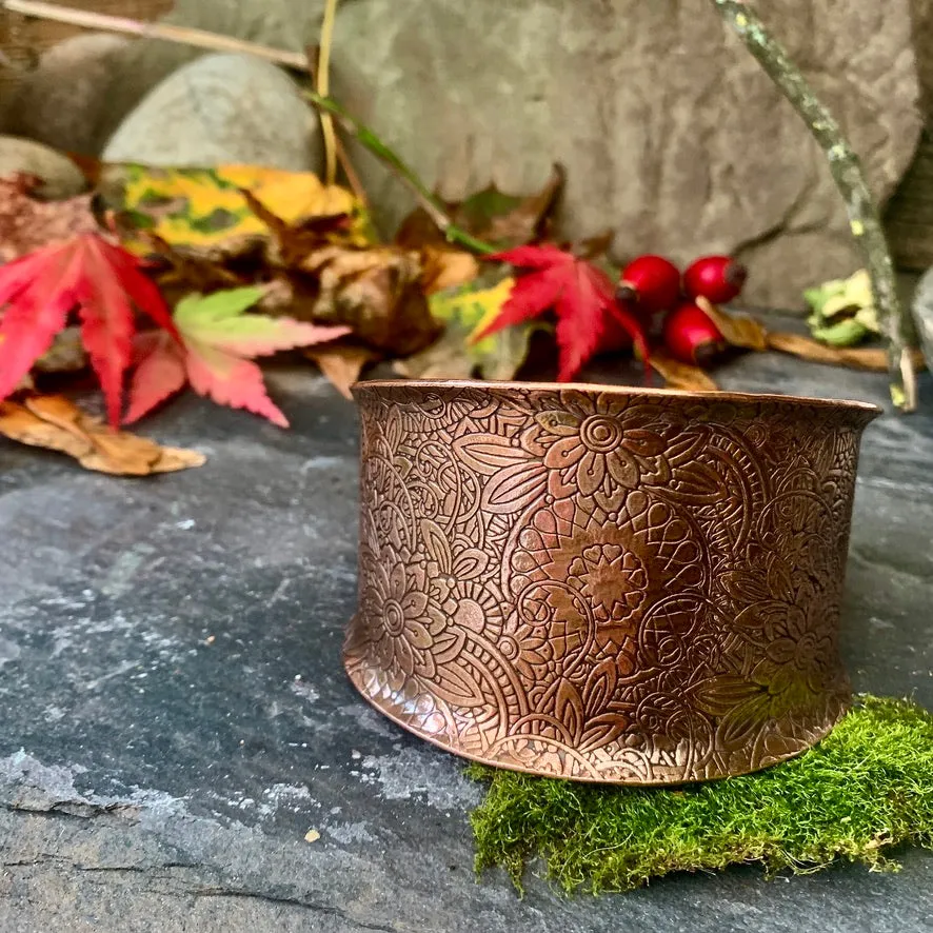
Length of the yellow autumn leaf located at (224, 206)? Report lengths in inches. Return JSON.
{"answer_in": 2}
Compute the depth of the green and red leaf located at (217, 353) in camera coordinates. Report lengths in inches. Return JSON.
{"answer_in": 10}
Tell me the distance from the viewpoint to the yellow autumn leaf located at (224, 206). Report lengths in inches. Return JSON.
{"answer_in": 11}
